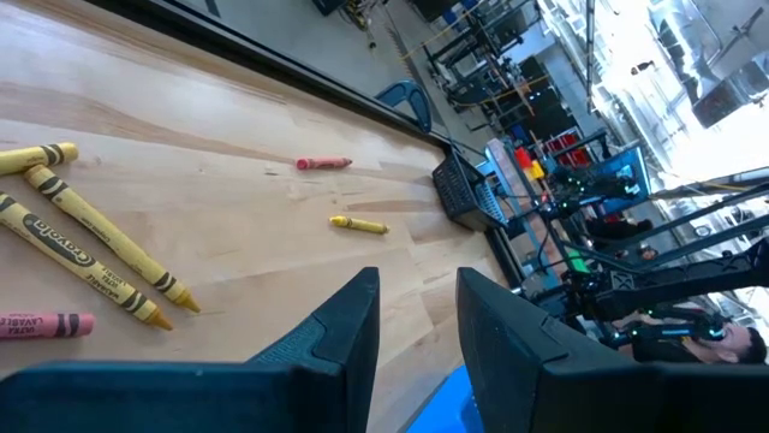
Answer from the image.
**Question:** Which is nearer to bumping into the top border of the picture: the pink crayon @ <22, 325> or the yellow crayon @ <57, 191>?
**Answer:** The yellow crayon.

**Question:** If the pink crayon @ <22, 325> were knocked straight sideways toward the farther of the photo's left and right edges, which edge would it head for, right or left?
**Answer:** Right.

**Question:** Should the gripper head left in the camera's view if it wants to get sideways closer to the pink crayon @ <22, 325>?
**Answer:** Yes.

